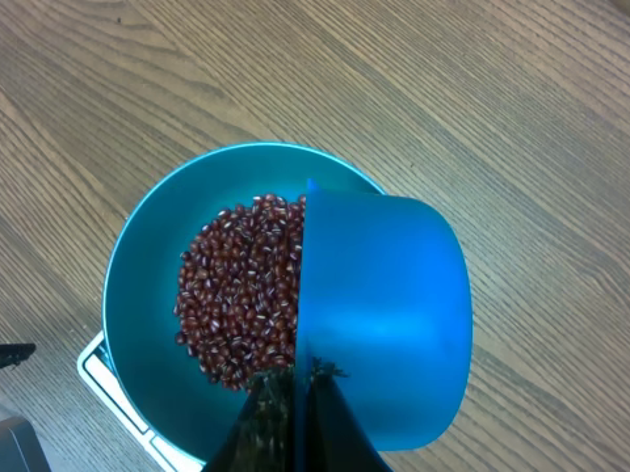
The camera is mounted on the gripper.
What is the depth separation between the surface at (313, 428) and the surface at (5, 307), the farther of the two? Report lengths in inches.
10.0 inches.
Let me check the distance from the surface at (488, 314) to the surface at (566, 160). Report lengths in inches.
5.0 inches.
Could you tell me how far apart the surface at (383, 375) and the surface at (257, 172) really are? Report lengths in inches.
6.9 inches.
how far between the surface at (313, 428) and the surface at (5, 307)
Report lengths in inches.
13.8 inches.
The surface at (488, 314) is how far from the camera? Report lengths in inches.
12.1 inches.
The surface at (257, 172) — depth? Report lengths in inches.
9.8 inches.
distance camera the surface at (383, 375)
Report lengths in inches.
3.7 inches.
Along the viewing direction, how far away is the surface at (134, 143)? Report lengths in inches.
13.0 inches.
